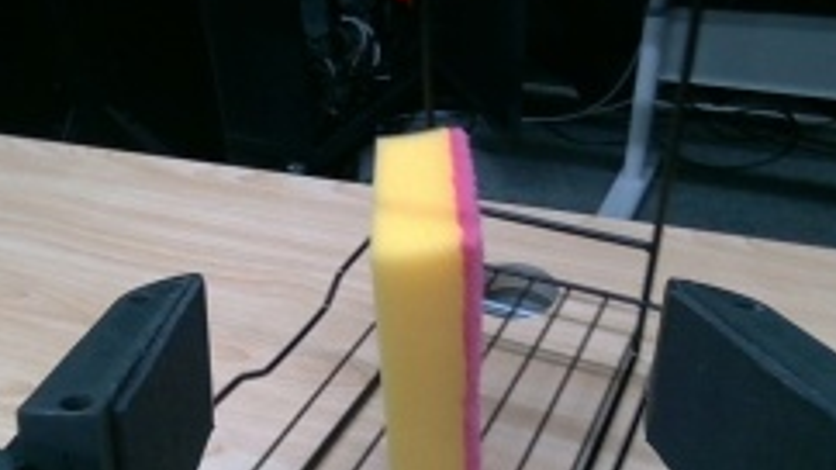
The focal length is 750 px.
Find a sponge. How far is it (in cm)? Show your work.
Pixel: (426, 219)
Opposite edges: (378, 317), (478, 317)
Size in pixels = 478 - 378 = 100 px
Physical size ≈ 2.8 cm
Depth = focal length · physical size / size in pixels = 750 · 2.8 / 100 = 21.0 cm
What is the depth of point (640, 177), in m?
1.57
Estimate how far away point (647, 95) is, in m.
1.48
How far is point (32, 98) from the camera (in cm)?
155.8
